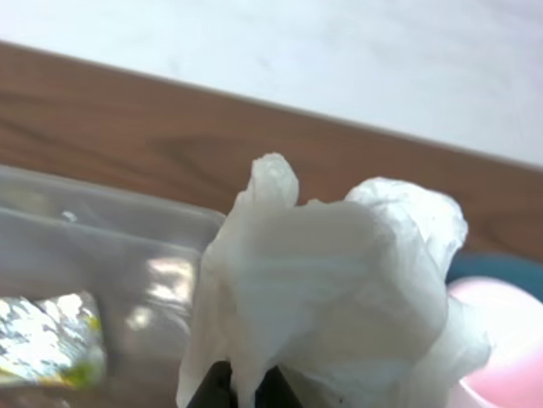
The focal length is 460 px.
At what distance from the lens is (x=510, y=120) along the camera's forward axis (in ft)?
1.509

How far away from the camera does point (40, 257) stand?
0.291m

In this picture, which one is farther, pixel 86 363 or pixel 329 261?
pixel 86 363

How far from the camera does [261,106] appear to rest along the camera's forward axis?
0.485 metres

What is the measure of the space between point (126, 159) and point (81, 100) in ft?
0.299

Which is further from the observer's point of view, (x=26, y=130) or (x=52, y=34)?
(x=52, y=34)

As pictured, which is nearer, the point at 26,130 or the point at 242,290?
the point at 242,290

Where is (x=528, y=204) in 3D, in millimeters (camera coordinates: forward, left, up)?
(455, -242, -1)

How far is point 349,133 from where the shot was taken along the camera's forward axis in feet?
1.580

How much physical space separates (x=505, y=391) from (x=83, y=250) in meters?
0.249

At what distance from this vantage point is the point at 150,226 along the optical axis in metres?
0.259

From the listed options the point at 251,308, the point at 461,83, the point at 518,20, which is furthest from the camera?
the point at 461,83

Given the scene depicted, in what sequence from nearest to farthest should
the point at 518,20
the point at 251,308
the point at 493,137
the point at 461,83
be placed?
the point at 251,308 < the point at 518,20 < the point at 461,83 < the point at 493,137

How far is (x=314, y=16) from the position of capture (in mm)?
414

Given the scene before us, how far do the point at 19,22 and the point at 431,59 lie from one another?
1.317 feet

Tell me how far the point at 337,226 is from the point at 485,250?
353 millimetres

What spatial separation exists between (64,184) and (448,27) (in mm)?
336

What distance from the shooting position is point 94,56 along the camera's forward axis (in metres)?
0.473

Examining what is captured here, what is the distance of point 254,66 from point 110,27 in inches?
5.72

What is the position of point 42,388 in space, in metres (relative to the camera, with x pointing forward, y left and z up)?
(0.260, 0.136, -0.109)

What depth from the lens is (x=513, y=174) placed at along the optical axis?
0.482m

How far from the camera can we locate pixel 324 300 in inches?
3.56

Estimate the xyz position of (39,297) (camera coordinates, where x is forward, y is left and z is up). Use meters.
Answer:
(0.296, 0.155, -0.062)
